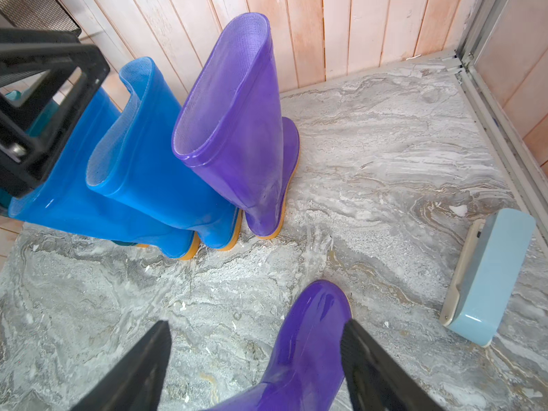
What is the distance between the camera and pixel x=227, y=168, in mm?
218 mm
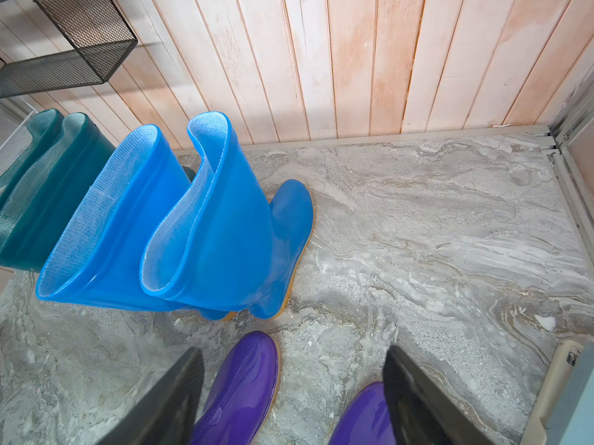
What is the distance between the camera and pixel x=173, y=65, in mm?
488 mm
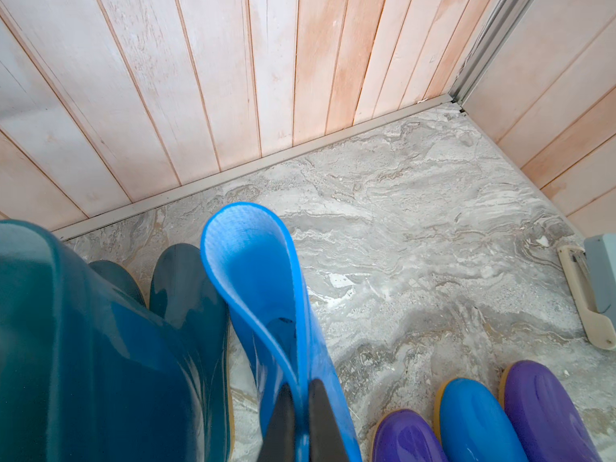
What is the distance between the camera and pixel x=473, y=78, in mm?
578 mm
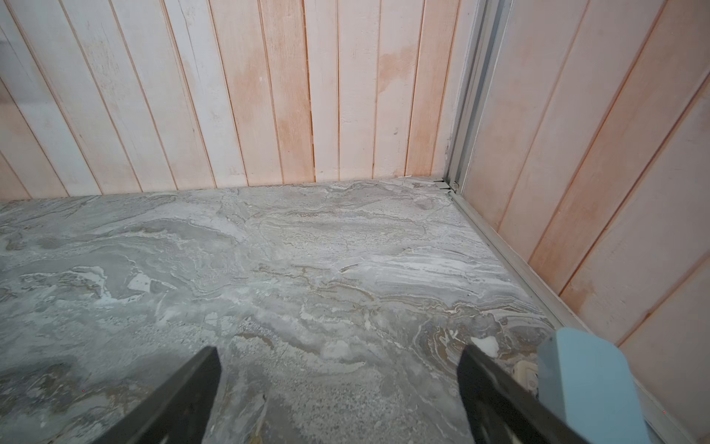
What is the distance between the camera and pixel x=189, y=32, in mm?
382 mm
